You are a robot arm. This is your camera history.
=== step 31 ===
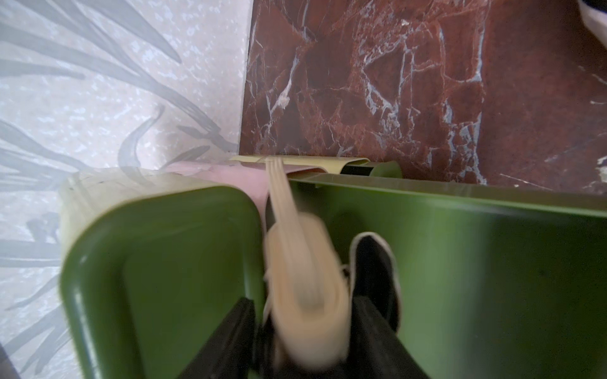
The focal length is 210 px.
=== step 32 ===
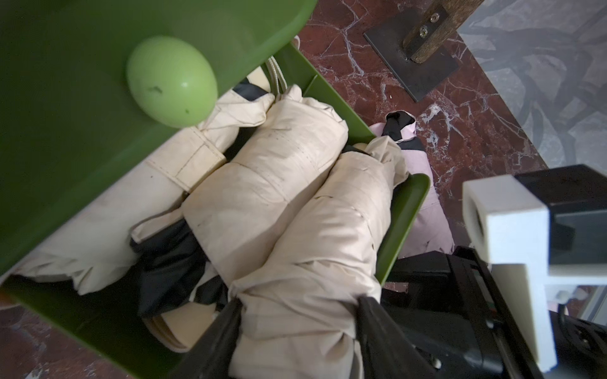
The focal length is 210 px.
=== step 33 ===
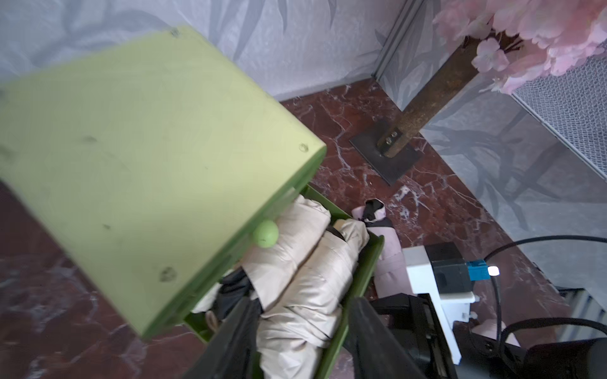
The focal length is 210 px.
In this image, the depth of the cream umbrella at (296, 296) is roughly twenty-one centimetres.
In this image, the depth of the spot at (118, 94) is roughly seventeen centimetres.
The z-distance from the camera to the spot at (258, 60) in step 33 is forty-six centimetres.
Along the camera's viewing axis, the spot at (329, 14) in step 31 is twenty-three centimetres out.
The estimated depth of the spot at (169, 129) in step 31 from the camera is thirty-five centimetres.
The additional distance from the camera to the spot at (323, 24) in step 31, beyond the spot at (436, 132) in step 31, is six centimetres.
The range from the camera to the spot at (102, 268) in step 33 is twelve centimetres.
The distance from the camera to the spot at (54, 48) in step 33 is twenty-nine centimetres.
